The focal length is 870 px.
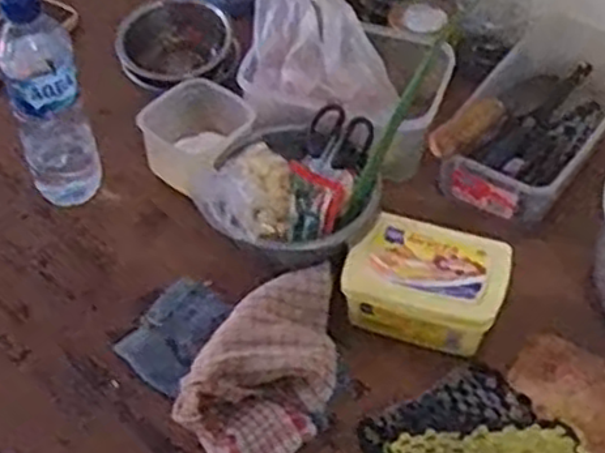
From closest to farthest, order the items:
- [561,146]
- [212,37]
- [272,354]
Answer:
[272,354] < [561,146] < [212,37]

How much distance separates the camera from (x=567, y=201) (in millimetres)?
887

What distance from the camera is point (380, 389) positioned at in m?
0.722

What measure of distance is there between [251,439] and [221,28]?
0.492m

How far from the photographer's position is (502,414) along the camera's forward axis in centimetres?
69.7

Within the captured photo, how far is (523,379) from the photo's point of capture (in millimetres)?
719

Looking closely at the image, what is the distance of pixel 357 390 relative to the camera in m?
0.723

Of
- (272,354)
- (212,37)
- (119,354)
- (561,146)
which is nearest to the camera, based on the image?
(272,354)

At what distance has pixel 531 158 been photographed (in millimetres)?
889

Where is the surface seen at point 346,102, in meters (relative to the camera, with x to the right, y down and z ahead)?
(0.043, -0.121, 0.856)

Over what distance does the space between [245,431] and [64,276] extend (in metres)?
0.267

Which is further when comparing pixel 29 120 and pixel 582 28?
pixel 582 28

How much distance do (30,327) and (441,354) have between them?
14.75 inches

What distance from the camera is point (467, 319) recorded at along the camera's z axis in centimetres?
71.2

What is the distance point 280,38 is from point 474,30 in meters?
0.248

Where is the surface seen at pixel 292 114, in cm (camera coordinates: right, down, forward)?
(-1.0, -10.9, 85.4)

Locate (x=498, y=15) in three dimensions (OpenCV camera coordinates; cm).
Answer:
(21.5, -23.2, 97.1)

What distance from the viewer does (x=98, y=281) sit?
818mm

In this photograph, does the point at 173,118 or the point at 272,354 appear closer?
the point at 272,354

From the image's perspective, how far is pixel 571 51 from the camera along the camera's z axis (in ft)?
3.151

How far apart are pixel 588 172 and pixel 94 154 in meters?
0.497

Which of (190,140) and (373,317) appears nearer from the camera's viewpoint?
(373,317)

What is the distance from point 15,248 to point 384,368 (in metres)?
0.381
